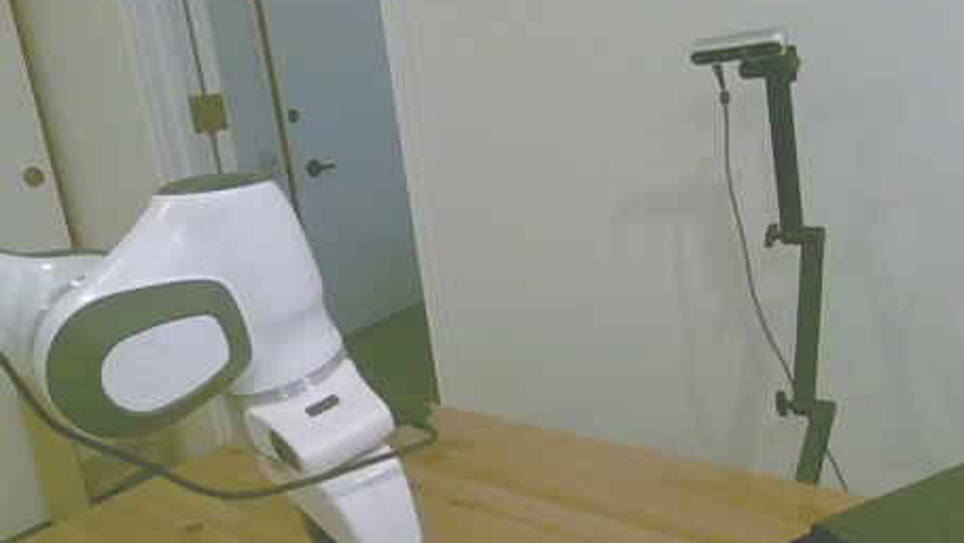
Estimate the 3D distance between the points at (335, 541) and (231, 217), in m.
0.293
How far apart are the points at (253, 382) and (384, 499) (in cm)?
10.9
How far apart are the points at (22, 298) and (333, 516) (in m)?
0.240
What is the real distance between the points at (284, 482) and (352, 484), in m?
0.143
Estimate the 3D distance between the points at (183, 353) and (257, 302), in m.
0.057
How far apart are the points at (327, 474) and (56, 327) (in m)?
0.173
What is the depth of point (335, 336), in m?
0.550
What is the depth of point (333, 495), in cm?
49.8
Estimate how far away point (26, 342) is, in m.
0.491
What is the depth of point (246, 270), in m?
0.494
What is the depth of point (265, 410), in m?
0.522
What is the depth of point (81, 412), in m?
0.448
